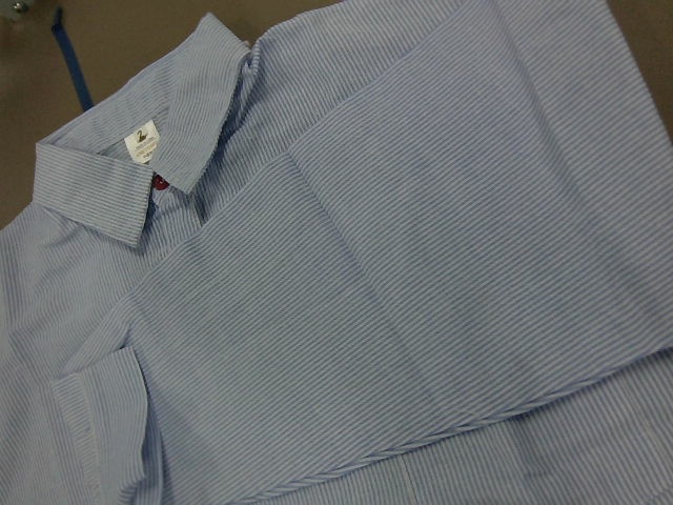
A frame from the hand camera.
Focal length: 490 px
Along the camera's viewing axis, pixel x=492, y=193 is 251 millimeters out.
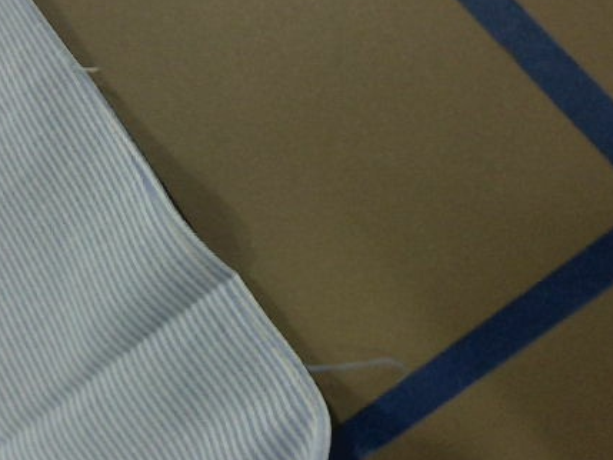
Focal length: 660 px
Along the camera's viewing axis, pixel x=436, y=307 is 166 millimeters out.
